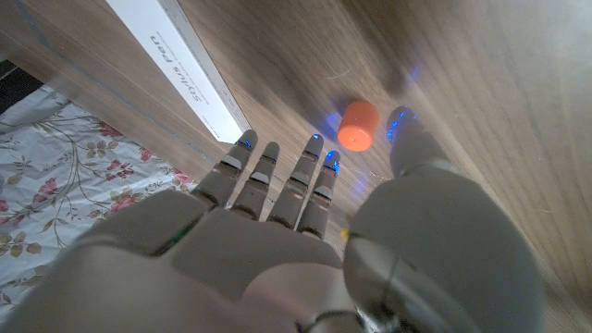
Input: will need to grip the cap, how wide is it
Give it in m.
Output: 0.025 metres
